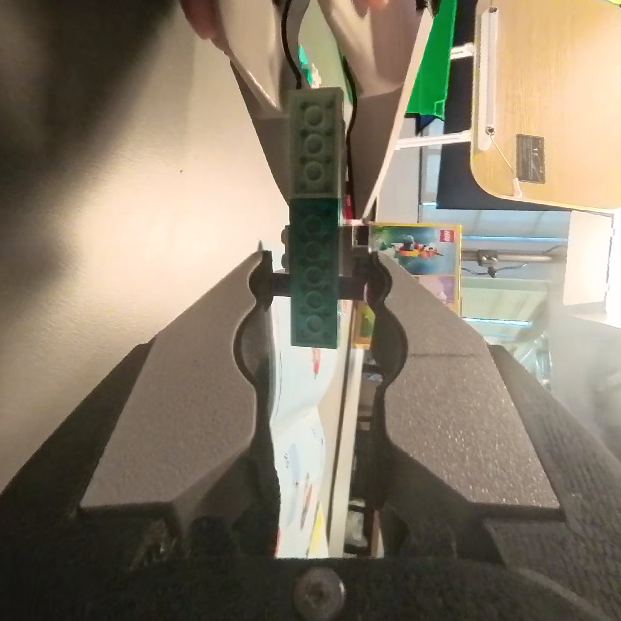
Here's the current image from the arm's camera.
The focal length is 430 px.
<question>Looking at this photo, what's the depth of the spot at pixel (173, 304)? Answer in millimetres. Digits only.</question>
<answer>159</answer>
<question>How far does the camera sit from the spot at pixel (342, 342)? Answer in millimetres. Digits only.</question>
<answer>526</answer>
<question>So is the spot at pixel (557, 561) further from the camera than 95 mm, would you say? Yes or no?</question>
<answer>no</answer>
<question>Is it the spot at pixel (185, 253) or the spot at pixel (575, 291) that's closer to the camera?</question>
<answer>spot at pixel (185, 253)</answer>
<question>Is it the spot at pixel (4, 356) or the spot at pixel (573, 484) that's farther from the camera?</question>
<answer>spot at pixel (4, 356)</answer>
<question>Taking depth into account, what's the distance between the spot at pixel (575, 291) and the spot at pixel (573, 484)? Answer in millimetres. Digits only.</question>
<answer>869</answer>
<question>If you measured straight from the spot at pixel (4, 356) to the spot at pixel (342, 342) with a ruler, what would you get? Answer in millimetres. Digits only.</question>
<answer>443</answer>
